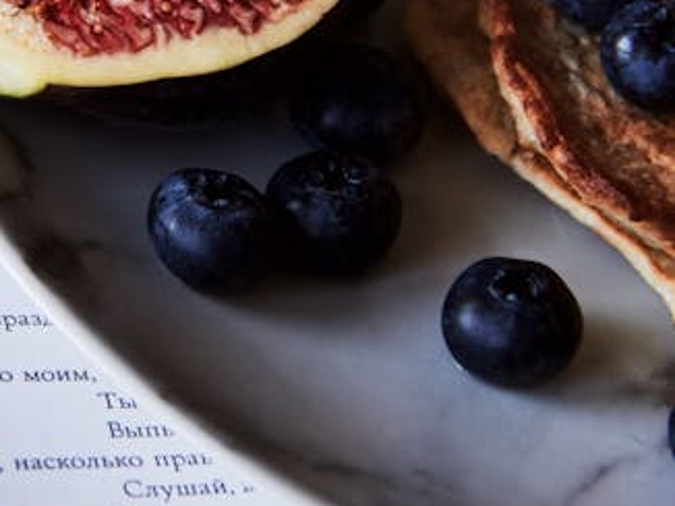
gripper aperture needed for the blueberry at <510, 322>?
0.015 m
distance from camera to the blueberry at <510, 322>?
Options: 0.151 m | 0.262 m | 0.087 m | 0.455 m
0.262 m
